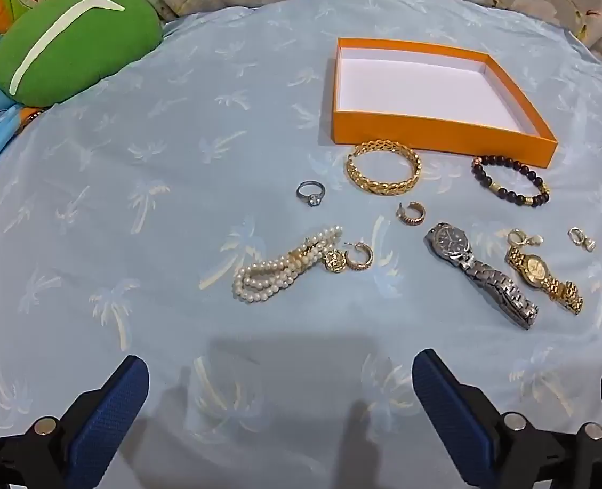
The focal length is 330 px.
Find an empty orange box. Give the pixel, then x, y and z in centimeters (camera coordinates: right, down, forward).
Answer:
[438,129], at (11.3, -9.4, 24.0)

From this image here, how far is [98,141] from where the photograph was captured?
320 millimetres

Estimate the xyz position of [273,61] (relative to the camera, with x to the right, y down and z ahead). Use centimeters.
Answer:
(-3.3, -24.8, 39.4)

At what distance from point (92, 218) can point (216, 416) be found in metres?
0.20

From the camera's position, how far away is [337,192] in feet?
0.76

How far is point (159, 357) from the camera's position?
165mm

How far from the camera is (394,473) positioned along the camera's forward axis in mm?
122

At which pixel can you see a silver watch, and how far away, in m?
[481, 273], 0.176 m

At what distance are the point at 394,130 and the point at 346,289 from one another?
144 millimetres

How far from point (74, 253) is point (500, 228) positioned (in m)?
0.32

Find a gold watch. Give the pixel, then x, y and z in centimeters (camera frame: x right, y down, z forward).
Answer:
(545, 276), at (16.2, 1.9, 17.2)

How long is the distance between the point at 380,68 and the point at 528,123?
7.51 inches

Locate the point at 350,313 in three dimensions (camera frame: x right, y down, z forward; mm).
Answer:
(27, 38, 176)

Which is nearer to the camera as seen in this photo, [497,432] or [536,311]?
[497,432]

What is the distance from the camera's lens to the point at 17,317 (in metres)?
0.18

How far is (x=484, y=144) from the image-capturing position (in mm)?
240

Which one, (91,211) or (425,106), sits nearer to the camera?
(91,211)

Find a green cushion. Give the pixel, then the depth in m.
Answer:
[75,44], 0.413 m

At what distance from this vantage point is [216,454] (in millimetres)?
133

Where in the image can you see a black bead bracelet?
(511, 178)

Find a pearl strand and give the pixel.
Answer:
[286, 265]

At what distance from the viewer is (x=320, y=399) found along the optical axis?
0.486 ft

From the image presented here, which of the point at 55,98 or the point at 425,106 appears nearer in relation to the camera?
the point at 425,106
